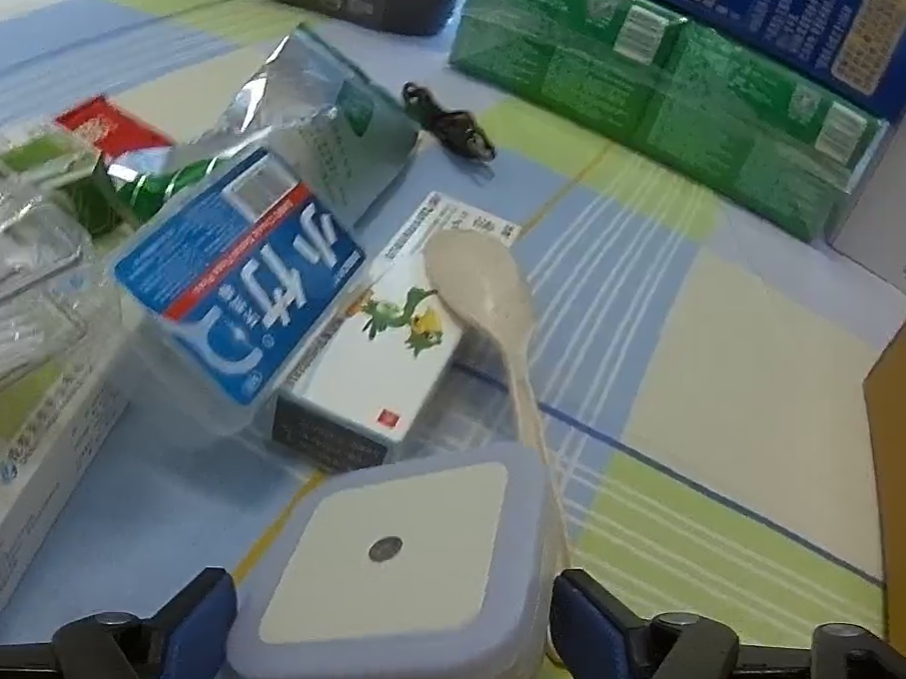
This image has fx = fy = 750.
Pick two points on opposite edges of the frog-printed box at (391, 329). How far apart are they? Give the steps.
True size ≈ 3.4 cm
Opposite edges: (350, 306), (448, 361)
Apparent size = √((448 − 350)² + (361 − 306)²) = 112 px
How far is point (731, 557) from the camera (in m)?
0.225
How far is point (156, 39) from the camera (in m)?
0.400
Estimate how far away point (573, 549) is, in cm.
21.5
